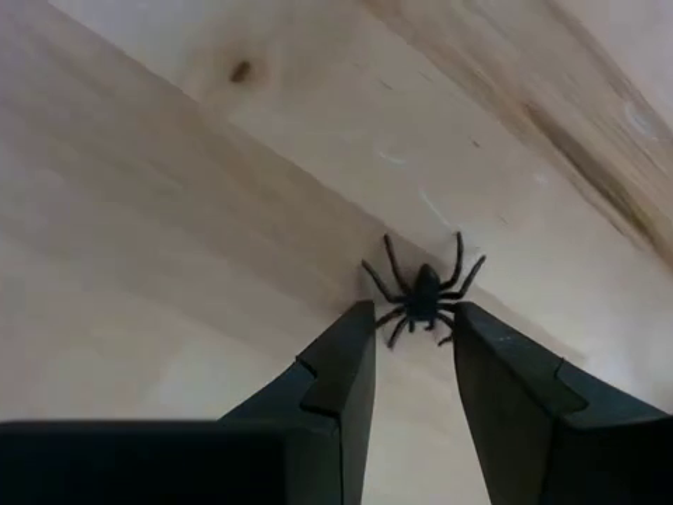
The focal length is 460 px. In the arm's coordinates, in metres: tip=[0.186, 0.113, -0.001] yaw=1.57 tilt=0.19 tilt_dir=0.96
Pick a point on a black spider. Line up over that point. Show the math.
Black spider: at (424, 298)
Going straight down, the gripper lands at: (420, 316)
Offset right in the picture ≈ 0.001 m
Offset up in the picture ≈ 0.005 m
Picture right, in the arm's axes = (cos(yaw), sin(yaw)) = (cos(1.57), sin(1.57)) = (0.001, 1.000)
Picture up, in the arm's axes = (-sin(yaw), cos(yaw)) = (-1.000, 0.001)
Move = offset right × picture right + offset up × picture up = 0.001 × (0.001, 1.000) + 0.005 × (-1.000, 0.001) = (-0.005, 0.001) m
Goal = tip + move = (0.186, 0.113) + (-0.005, 0.001) = (0.181, 0.114) m
Length of the move = √((-0.005)² + 0.001²) = 0.005 m
Lined up already (within 0.02 m)? 0.005 < 0.02, so yes
